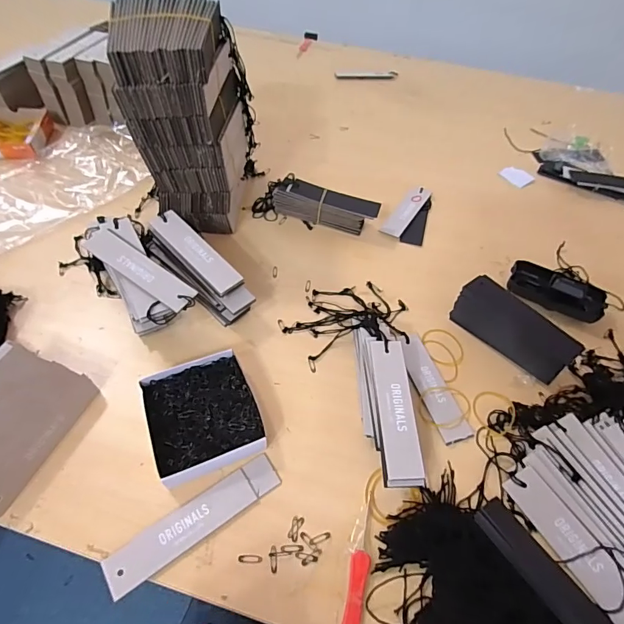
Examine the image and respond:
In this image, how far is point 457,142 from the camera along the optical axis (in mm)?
768

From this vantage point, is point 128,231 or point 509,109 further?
point 509,109

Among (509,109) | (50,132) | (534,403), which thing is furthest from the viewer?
(509,109)

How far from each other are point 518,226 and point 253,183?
0.40m

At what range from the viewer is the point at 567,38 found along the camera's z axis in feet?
3.63

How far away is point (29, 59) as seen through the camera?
62.0cm

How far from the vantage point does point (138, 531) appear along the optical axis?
347 mm

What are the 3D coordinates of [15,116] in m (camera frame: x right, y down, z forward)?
(-0.479, -0.317, 0.664)

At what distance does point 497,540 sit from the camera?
0.34m

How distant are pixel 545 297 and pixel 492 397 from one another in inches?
6.48

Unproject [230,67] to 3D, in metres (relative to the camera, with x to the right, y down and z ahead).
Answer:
(-0.099, -0.295, 0.496)

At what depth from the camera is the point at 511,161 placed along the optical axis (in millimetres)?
729

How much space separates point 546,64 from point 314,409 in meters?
1.27

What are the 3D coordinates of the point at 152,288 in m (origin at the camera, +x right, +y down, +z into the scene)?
(-0.161, -0.024, 0.415)

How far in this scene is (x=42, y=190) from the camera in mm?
589

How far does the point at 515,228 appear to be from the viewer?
0.61 metres

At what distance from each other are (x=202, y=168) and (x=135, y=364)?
0.24 m

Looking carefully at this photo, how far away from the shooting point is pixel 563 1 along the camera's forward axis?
1065 millimetres

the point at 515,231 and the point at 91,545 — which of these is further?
the point at 515,231

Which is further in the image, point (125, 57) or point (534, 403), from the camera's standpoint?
point (534, 403)

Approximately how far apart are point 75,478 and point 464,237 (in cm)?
54.9

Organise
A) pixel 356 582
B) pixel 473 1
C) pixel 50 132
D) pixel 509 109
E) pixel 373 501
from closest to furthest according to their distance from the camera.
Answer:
1. pixel 356 582
2. pixel 373 501
3. pixel 50 132
4. pixel 509 109
5. pixel 473 1

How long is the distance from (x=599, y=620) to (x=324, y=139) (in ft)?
2.31
